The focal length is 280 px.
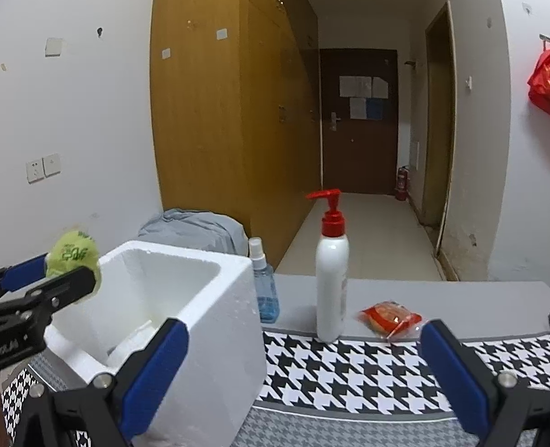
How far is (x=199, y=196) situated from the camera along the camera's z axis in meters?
1.549

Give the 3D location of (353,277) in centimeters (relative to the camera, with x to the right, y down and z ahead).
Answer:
(53.8, 37.4, 183.6)

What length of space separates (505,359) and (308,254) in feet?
6.470

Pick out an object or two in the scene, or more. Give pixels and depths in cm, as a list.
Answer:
- red snack packet (391, 318): 34.4 cm
- white pump bottle (331, 286): 31.6 cm
- small blue spray bottle (263, 286): 38.7 cm
- houndstooth cloth (370, 376): 28.1 cm

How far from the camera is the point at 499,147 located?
3.140 ft

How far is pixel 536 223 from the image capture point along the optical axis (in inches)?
35.47

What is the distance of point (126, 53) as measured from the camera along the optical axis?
3.727ft

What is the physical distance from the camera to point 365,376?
28.3cm

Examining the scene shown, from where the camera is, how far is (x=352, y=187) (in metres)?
3.775

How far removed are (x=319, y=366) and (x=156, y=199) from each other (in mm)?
1534

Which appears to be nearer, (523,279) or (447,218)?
(523,279)

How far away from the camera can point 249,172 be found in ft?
4.850

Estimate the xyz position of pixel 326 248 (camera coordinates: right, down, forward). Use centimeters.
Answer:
(5.8, 2.9, 31.3)

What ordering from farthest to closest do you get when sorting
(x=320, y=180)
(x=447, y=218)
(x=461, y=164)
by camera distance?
(x=320, y=180) > (x=447, y=218) > (x=461, y=164)

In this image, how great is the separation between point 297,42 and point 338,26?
4.756 ft

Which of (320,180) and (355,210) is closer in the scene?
(355,210)

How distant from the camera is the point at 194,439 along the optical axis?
158 millimetres

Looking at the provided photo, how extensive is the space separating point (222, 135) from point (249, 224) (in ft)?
1.655
